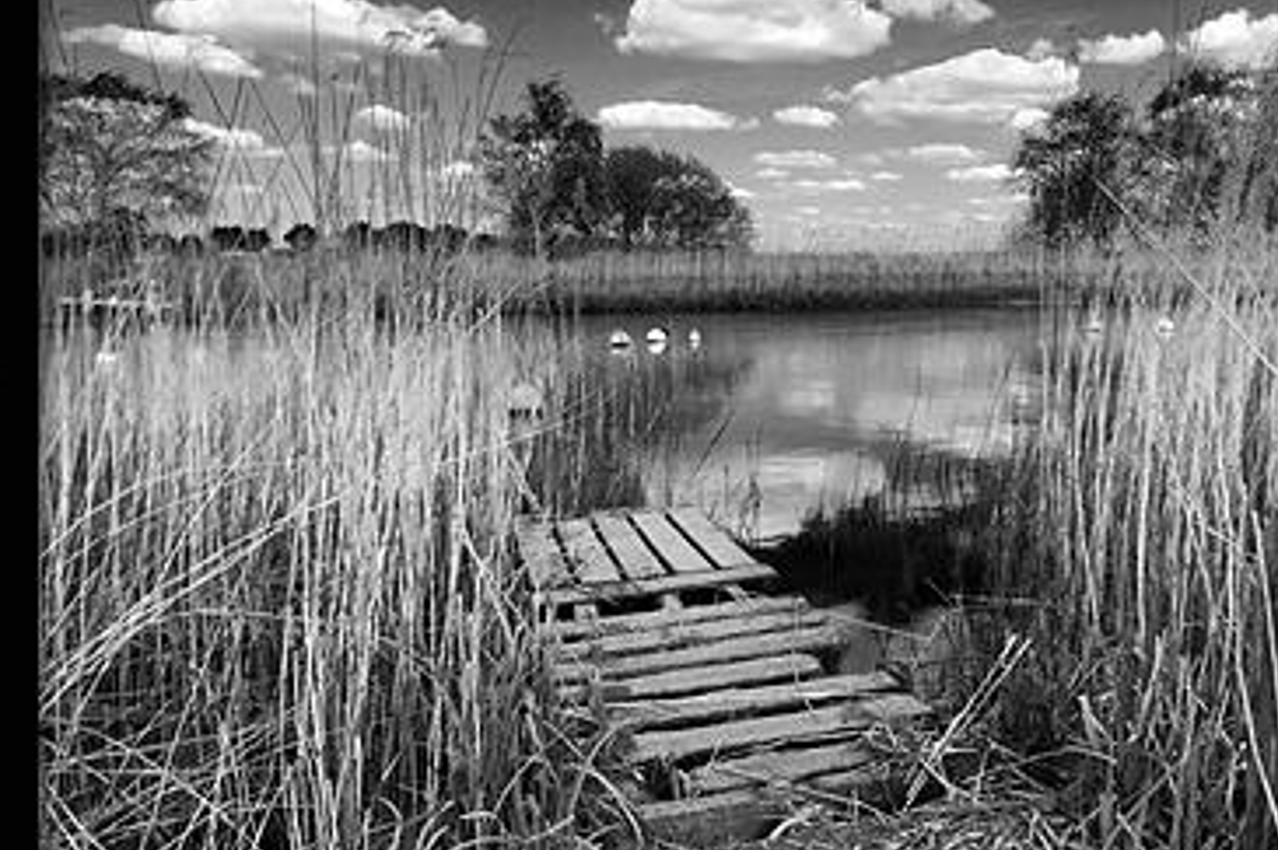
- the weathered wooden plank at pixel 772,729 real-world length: 0.9m
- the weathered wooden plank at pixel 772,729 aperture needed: 0.1m
